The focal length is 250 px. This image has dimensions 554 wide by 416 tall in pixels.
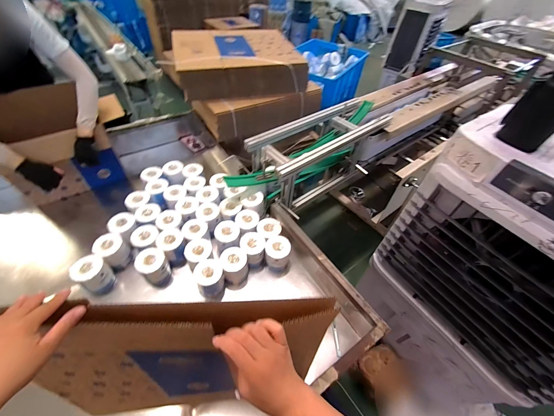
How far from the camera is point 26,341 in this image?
0.31 m

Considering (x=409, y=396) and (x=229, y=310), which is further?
(x=409, y=396)

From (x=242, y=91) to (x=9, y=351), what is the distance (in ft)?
3.88

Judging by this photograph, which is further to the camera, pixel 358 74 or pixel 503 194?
pixel 358 74

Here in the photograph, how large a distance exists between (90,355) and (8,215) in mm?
1341

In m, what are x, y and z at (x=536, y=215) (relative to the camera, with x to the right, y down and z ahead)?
(0.626, 0.017, 0.601)

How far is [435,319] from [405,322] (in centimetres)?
20.8

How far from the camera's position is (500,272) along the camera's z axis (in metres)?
0.77

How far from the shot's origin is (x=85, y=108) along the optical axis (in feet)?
3.41

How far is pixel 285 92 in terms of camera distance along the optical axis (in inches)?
50.22

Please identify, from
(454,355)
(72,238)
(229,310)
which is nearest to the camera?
(229,310)

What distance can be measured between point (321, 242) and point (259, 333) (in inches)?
78.74

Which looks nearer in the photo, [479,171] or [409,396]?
[479,171]

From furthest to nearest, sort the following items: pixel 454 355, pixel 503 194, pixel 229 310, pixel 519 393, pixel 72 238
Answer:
pixel 72 238, pixel 454 355, pixel 519 393, pixel 503 194, pixel 229 310

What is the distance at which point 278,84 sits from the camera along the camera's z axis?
4.053ft

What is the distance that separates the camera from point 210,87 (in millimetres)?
1163

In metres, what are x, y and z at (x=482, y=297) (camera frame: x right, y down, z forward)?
(0.709, 0.308, 0.858)

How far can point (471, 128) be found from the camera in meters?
0.72

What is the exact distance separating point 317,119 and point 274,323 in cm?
115.1

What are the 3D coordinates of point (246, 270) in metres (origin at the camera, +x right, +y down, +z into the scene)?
(-0.119, 0.247, 0.978)

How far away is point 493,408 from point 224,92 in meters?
2.25

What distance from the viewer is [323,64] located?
2.35 m

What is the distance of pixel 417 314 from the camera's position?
110.4cm
